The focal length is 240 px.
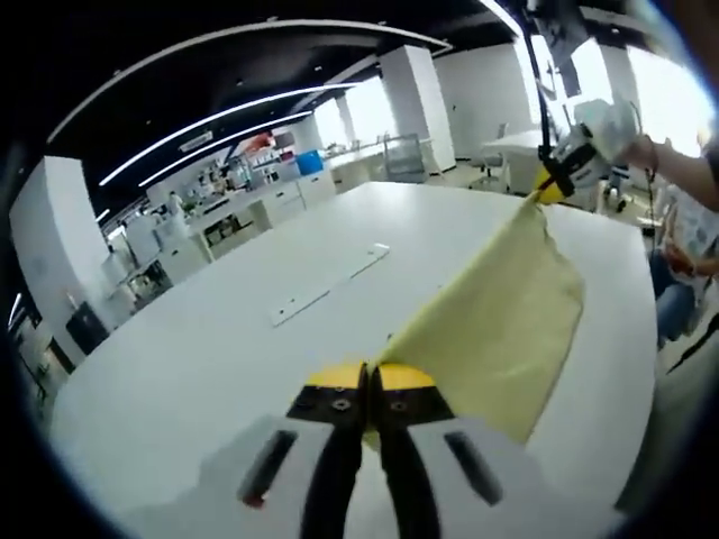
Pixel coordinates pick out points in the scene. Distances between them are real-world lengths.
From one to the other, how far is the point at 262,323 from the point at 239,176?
5.732 metres

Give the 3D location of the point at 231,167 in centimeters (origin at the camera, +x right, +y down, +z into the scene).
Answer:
(-329.9, -238.2, 475.0)

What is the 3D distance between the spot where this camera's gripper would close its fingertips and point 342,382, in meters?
0.035

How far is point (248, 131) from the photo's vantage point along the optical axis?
5.448 metres

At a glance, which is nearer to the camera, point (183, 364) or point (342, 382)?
point (342, 382)

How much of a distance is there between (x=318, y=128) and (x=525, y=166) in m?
6.283

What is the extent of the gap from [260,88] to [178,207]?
3372 mm

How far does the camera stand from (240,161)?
4.786 meters

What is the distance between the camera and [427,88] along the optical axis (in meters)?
3.437

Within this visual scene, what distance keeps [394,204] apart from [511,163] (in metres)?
2.200

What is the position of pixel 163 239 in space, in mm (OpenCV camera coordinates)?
(-1826, -234, 1532)

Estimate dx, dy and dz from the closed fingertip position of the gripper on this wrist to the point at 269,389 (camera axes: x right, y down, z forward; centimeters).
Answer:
(-13.8, 12.5, 16.1)

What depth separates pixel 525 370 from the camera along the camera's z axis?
0.195 metres

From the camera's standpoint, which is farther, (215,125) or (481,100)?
(215,125)

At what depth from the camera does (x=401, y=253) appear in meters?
0.511

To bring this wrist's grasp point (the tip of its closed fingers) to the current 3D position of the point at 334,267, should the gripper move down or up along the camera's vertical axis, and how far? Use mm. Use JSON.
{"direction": "up", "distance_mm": 46}

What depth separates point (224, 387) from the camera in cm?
29.4

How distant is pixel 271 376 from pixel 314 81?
6.341 meters

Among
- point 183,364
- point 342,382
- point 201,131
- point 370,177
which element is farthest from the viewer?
point 201,131

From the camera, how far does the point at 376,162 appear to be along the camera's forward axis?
126.49 inches

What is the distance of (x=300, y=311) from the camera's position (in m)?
0.425

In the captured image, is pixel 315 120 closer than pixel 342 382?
No

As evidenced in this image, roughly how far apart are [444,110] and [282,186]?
370.3 cm

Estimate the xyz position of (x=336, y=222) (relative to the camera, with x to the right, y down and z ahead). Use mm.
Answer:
(-104, -143, 780)

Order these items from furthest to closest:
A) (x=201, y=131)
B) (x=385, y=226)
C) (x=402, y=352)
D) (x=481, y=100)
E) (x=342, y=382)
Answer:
(x=201, y=131) > (x=481, y=100) > (x=385, y=226) > (x=402, y=352) > (x=342, y=382)

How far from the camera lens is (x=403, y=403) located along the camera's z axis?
2.98 inches

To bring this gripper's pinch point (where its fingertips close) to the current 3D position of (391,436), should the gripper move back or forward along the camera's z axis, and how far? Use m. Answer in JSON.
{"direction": "back", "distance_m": 0.062}
